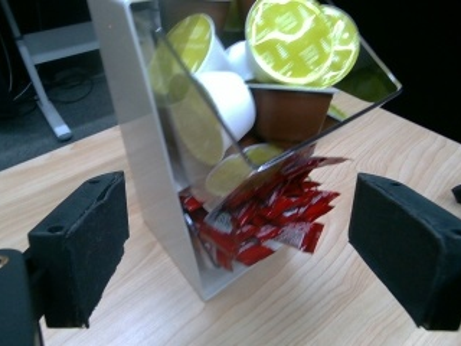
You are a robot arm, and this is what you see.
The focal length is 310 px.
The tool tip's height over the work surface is 8.5 inches.
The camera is 11.8 inches above the work surface.
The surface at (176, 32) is 8.9 inches above the work surface.
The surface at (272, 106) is 8.3 inches above the work surface.
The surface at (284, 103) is 8.4 inches above the work surface.
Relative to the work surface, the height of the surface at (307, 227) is 3.7 inches.
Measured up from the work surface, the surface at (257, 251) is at 3.7 inches.
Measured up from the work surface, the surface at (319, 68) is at 8.8 inches.
